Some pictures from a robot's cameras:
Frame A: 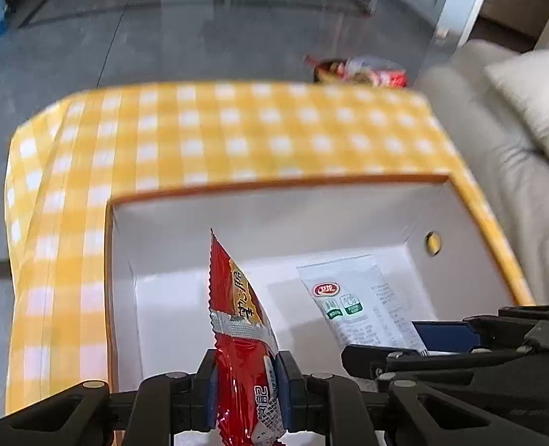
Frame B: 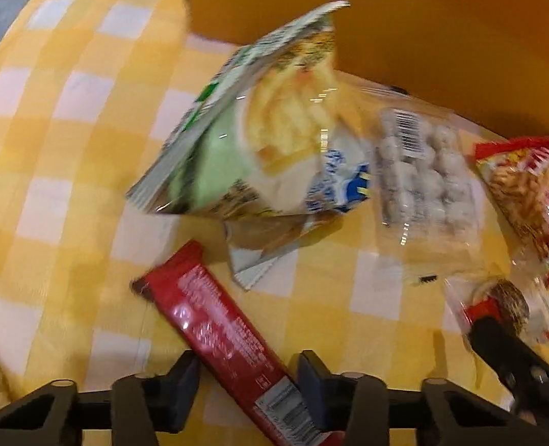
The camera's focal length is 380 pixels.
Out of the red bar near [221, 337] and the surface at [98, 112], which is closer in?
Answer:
It looks like the red bar near [221, 337] is nearer.
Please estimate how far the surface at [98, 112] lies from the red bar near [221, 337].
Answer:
About 12.8 cm apart.
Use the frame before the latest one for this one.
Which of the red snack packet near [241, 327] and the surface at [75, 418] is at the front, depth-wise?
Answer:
The surface at [75, 418], by the look of it.
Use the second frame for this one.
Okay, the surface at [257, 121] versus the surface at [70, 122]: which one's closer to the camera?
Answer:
Pretty sure it's the surface at [257, 121].
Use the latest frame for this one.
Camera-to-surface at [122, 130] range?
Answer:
It's roughly 17.6 cm from the lens.
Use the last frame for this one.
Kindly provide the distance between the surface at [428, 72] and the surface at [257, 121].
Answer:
That's roughly 13.6 cm.
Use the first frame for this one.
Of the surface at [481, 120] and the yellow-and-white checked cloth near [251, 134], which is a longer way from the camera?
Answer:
The surface at [481, 120] is more distant.
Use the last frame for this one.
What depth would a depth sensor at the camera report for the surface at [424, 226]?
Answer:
Looks like 18.6 cm.
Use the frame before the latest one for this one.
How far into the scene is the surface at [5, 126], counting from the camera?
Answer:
About 104.5 cm from the camera.
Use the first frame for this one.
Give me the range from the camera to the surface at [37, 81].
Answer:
The camera is 122.7 cm from the surface at [37, 81].
